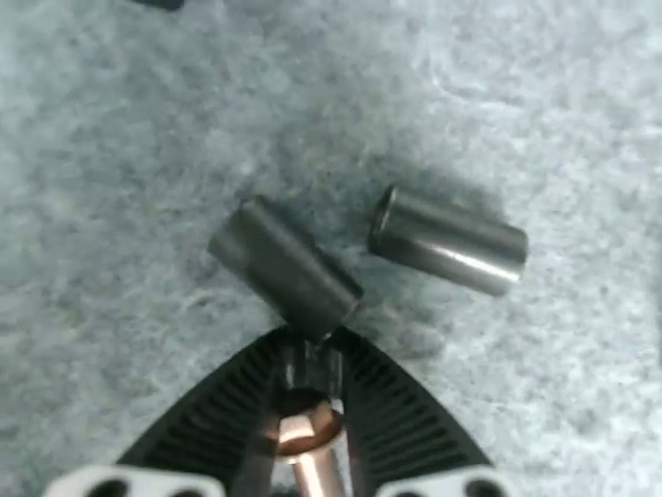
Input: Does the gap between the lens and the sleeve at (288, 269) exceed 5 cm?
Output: yep
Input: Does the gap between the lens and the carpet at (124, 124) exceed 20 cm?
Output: nope
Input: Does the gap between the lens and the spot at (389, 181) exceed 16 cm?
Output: nope
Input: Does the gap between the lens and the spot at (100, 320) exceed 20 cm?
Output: nope
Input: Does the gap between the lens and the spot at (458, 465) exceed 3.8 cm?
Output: yep
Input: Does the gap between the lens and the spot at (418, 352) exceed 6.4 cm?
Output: yep
